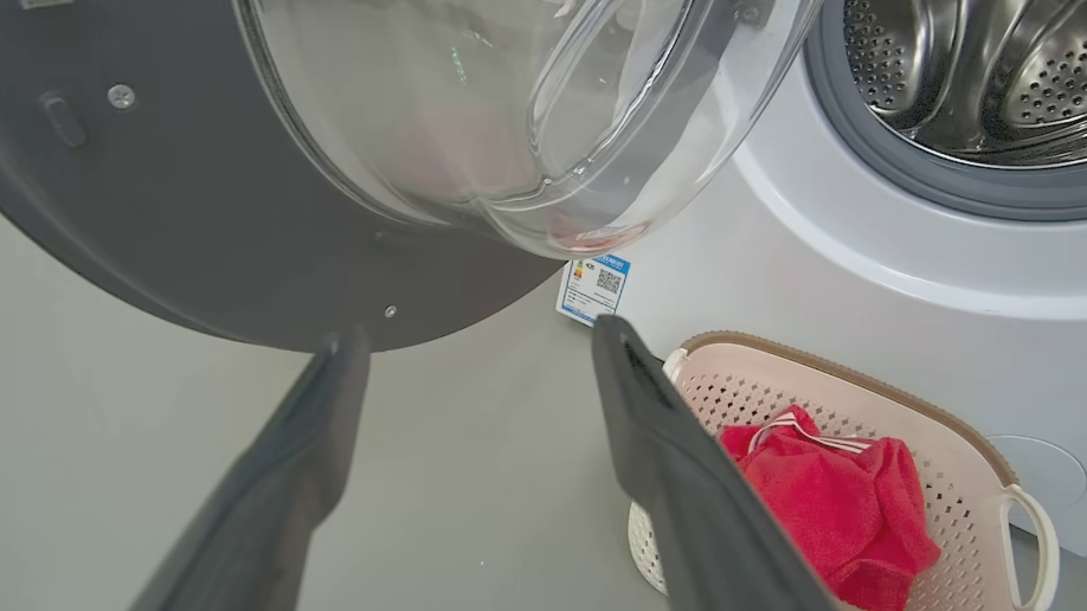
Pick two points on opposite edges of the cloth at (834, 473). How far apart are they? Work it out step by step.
Physical size ≈ 16.0 cm
Opposite edges: (787, 410), (913, 579)
Size in the image = √((913 − 787)² + (579 − 410)²) = 211 px
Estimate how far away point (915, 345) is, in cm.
47.6
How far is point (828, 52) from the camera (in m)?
0.419
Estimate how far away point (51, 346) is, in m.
0.583
